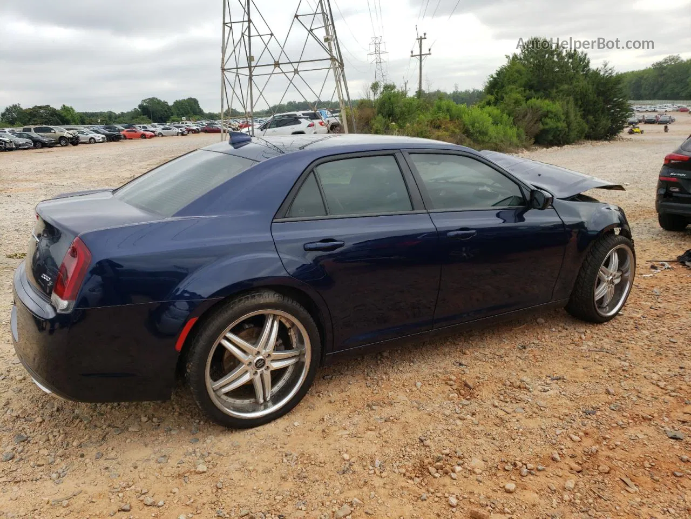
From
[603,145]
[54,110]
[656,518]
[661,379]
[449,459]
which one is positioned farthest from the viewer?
[54,110]

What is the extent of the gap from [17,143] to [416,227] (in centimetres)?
3713

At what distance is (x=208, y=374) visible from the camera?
9.04 ft

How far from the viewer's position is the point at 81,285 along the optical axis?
247 centimetres

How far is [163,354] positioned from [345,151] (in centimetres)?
158

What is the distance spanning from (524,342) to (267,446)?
7.21 ft

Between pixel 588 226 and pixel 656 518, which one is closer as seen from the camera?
pixel 656 518

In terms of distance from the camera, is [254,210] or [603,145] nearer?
[254,210]

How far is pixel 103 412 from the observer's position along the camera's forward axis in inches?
123

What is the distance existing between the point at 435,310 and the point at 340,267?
0.81 metres

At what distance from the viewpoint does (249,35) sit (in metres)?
18.4

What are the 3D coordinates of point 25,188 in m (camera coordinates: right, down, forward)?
(-8.20, -1.81, 13.88)

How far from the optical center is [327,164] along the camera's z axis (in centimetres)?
322

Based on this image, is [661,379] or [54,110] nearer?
[661,379]

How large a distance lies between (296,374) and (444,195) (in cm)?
150

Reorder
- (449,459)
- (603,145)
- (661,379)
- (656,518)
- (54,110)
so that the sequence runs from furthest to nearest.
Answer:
(54,110) → (603,145) → (661,379) → (449,459) → (656,518)

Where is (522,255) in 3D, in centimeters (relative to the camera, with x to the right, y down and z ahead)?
(122, -2, 373)

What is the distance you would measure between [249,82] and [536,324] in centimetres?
1625

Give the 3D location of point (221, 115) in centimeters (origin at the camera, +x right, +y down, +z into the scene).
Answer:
(-433, -500, 1889)

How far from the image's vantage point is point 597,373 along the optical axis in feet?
11.8

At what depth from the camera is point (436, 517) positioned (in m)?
2.36

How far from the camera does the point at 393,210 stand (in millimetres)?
3316

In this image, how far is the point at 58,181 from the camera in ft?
50.5
